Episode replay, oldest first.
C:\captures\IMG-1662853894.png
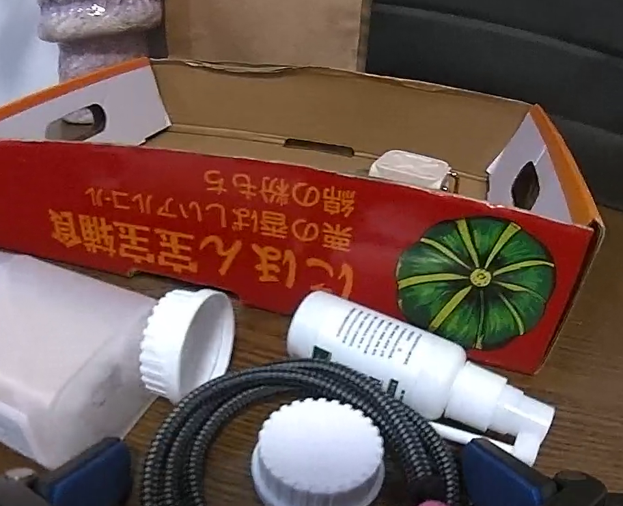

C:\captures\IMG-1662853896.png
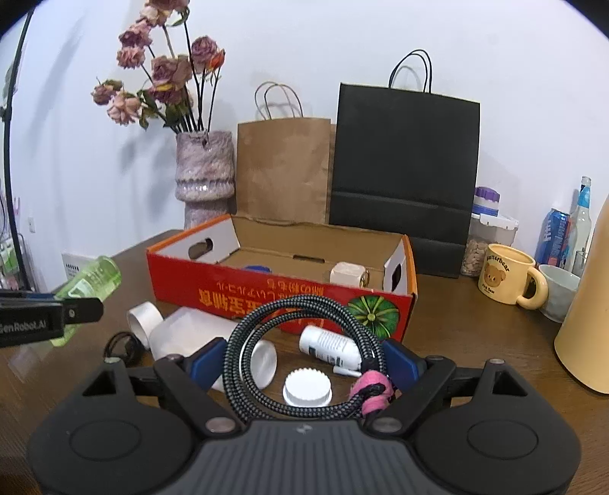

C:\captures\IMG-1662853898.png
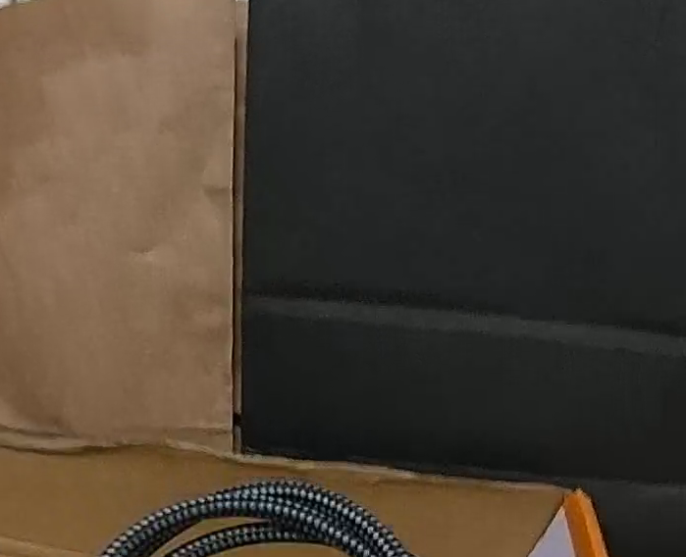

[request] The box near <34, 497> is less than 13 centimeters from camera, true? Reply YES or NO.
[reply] NO.
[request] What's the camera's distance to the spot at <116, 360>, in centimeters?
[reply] 33.5 centimeters.
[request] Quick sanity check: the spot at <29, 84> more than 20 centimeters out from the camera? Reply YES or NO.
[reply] YES.
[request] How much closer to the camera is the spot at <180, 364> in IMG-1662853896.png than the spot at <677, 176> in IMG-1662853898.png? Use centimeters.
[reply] 15.9 centimeters.
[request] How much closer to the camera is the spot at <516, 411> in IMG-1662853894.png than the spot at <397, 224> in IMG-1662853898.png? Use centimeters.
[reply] 12.3 centimeters.
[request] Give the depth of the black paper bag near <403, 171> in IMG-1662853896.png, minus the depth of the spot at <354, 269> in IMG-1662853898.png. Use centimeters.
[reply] 16.0 centimeters.
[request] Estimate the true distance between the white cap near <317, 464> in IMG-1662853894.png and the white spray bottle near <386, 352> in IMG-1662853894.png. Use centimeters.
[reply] 4.7 centimeters.
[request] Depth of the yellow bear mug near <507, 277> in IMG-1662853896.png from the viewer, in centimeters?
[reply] 37.4 centimeters.
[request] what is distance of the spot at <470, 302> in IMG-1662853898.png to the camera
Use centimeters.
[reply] 27.6 centimeters.
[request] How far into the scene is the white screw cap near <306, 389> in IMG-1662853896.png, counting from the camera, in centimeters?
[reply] 21.9 centimeters.
